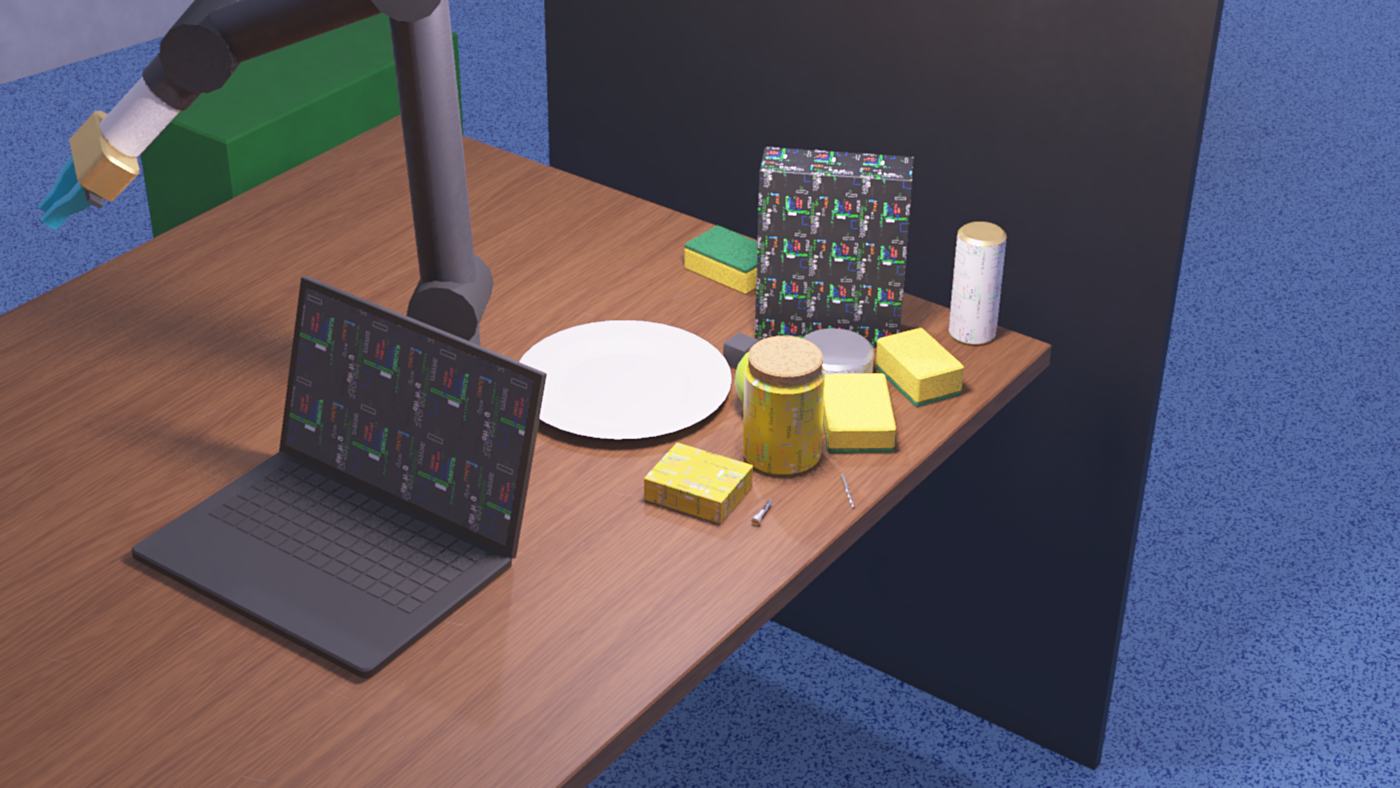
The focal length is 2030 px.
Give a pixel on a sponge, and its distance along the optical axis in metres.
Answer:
(724, 258), 2.390 metres

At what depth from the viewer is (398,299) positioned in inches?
93.25

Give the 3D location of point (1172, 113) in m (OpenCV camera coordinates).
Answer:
(0.569, -0.338, 2.444)

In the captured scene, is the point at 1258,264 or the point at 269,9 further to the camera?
the point at 1258,264

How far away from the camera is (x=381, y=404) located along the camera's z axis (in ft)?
6.560

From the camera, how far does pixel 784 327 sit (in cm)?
229.0

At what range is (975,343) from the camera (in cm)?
229.2

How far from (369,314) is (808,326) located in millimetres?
536

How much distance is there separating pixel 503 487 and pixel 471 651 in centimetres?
17.0

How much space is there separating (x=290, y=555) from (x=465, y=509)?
0.172 m

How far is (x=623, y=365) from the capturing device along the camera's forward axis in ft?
7.371

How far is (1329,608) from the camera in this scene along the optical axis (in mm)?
3333

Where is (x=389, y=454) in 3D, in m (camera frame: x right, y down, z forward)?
(-0.307, 0.060, 2.005)

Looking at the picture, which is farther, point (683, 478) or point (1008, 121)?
point (1008, 121)

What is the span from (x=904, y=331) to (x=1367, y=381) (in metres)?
1.908

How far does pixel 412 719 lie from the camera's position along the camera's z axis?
1770mm

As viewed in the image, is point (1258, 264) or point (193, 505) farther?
point (1258, 264)

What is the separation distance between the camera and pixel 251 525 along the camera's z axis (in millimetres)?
1979
